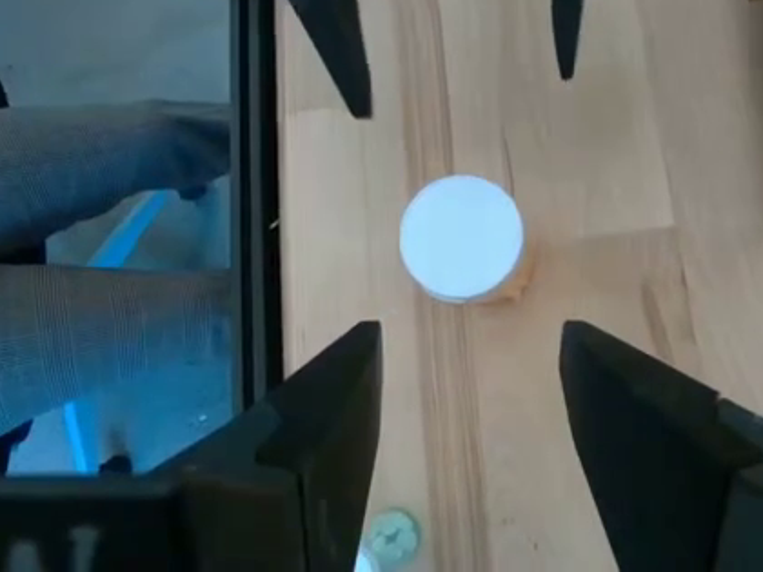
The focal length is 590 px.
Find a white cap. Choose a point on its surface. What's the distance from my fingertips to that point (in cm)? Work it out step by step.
Where the fingertips would meet: at (480, 348), depth ≈ 10.9 cm
White cap: at (462, 229), depth ≈ 21.3 cm
Ahead = object depth − fingertip depth = 21.3 − 10.9 = 10.4 cm
Right of the fingertips ≈ 0.4 cm
Down from the fingertips ≈ -2.5 cm
Total distance = √(ahead² + right² + down²) = √(10.4² + 0.4² + (-2.5)²) = 10.7 cm
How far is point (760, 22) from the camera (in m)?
0.258
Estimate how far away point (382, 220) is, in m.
0.294
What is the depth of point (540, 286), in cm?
26.6
